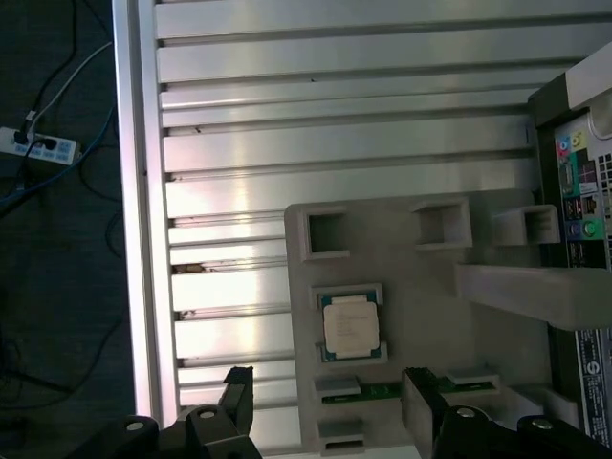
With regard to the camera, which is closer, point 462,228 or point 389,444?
point 462,228

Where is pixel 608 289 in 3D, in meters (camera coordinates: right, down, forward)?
(0.148, 0.027, 0.183)

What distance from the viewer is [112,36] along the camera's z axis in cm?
115.9

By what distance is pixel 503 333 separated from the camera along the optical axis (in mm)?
320

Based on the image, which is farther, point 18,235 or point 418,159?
point 18,235

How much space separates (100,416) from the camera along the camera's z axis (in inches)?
44.34

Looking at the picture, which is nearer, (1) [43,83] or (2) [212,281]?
(2) [212,281]

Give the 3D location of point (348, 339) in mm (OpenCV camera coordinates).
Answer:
(34, 84, 302)

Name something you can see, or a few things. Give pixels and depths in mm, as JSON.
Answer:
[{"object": "narrow green strip", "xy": [382, 390], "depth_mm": 304}, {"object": "cpu", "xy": [350, 323], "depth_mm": 302}, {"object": "grey fixture plate", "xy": [421, 258], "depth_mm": 321}]

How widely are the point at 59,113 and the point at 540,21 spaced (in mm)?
1271

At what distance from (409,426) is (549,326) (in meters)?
0.26

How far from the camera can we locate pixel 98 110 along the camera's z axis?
1151 millimetres

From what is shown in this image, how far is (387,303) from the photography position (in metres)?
0.32

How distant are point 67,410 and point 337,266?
3.955 ft

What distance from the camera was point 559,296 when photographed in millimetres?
186

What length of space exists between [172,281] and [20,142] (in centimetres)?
113.2

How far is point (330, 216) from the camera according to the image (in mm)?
318

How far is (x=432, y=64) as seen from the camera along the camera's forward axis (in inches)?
13.15
